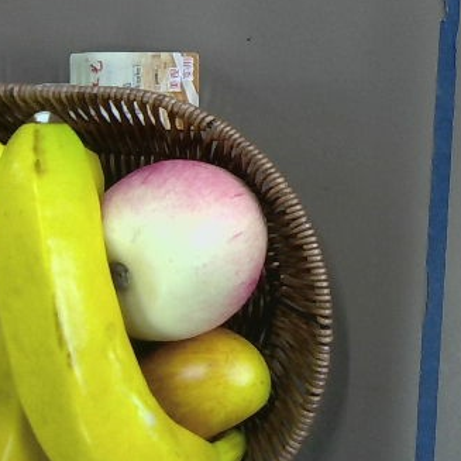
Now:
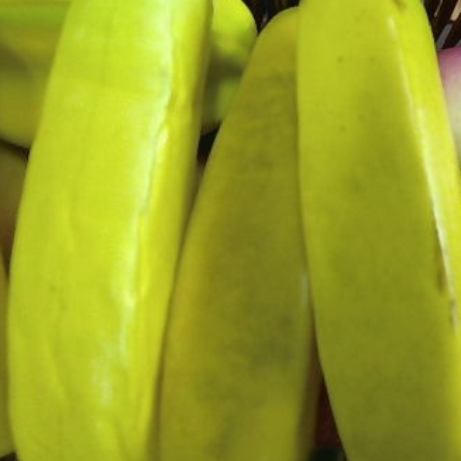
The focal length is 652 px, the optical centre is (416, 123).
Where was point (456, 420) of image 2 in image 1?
[80, 422]
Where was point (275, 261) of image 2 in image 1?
out of view
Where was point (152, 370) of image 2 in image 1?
out of view
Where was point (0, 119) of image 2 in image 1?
out of view
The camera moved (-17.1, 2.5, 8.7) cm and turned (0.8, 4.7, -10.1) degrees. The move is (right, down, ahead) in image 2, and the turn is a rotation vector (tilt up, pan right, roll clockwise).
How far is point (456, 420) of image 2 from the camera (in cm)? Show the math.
Same point in image 1: (80, 422)
Lens distortion: small
Without the rotation = (80, 422) rotated by (-0.8, -4.7, 10.1) degrees = (-45, 376)
Shift in x = -45 - 456 = -501 px
Pixels from centre = -45 - 416 = -461 px
Depth = (focal length * move right - pixels from centre * move ahead) / shift = (652 * (-17.1) - (-461) * 8.7) / (-501) = (-11149.2 - (-4010.7)) / (-501) = -7138.5 / (-501) = 14.2 cm
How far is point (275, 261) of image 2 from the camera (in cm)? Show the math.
Same point in image 1: out of view, so can't triangulate
Depth: about 16.2 cm
